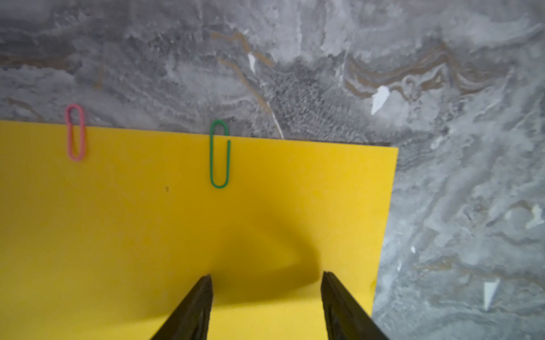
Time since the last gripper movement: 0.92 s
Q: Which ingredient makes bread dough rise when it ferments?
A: Yeast.
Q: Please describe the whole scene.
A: A flat yellow sheet lies on a grey, marbled surface with brownish veins. Two paperclips, one pink-red and one green, are near its top edge. The dark tips of a gripper show at the bottom of the view.
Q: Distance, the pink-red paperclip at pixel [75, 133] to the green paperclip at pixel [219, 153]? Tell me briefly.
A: Roughly 59 mm in a straight line.
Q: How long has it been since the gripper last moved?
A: It has been 0.92 s since the gripper last moved.
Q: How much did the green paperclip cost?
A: Can't tell from the photo.
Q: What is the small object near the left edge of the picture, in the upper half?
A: It is a pink-red paperclip.
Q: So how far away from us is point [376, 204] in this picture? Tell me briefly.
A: Estimated at 97 mm.
